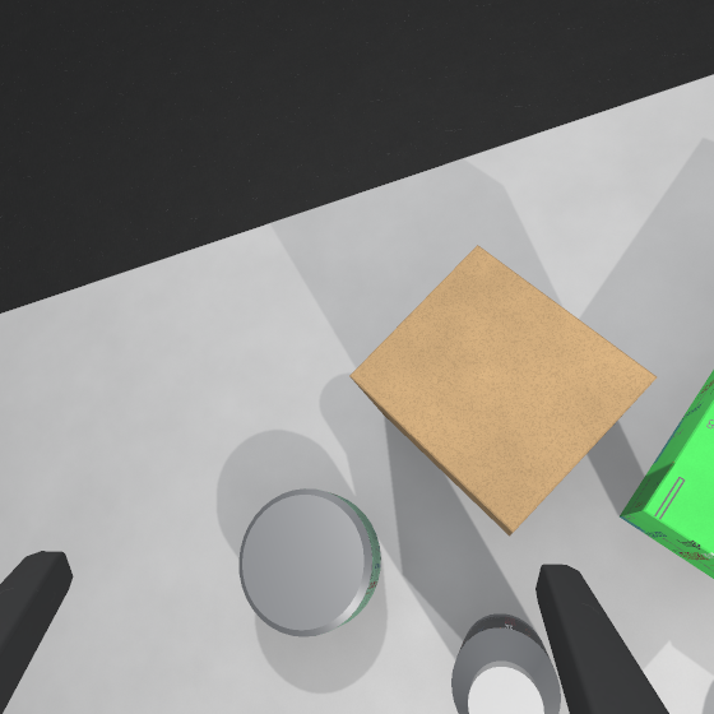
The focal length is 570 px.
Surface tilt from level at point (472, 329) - 0 deg
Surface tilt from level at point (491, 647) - 63 deg
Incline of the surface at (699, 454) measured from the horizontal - 0 deg
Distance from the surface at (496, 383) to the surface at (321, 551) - 14.9 cm
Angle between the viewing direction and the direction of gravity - 23 deg
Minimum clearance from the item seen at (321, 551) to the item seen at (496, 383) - 5.5 cm
